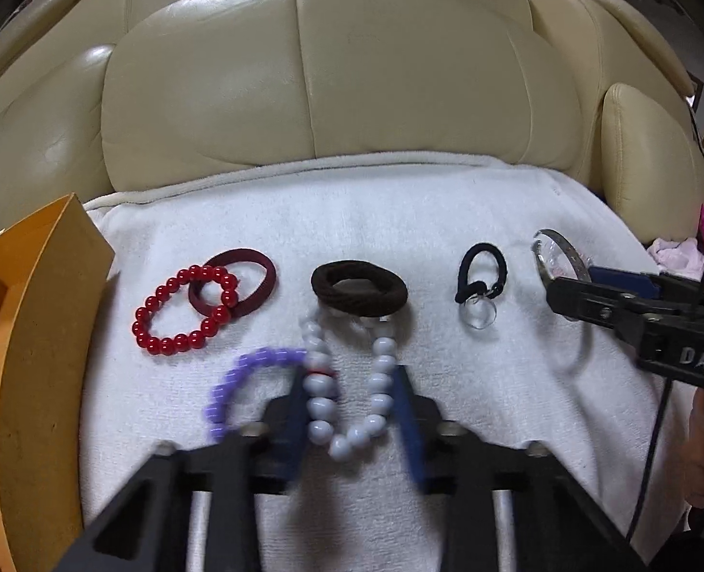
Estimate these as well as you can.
[request] is point column 391, row 532 nearer to camera compared to point column 497, row 211
Yes or no?
[reply] Yes
[request] is point column 244, row 219 nearer to camera compared to point column 268, row 506
Yes or no?
[reply] No
[request] is point column 208, row 111 nearer to camera compared to point column 384, row 475
Yes or no?
[reply] No
[request] distance from camera to point column 316, row 86 (centimeters)? Round it.
[reply] 22
[request] Judging from the image, how far is point column 244, row 219 from point column 316, row 86 (centimeters)? Round it.
[reply] 14
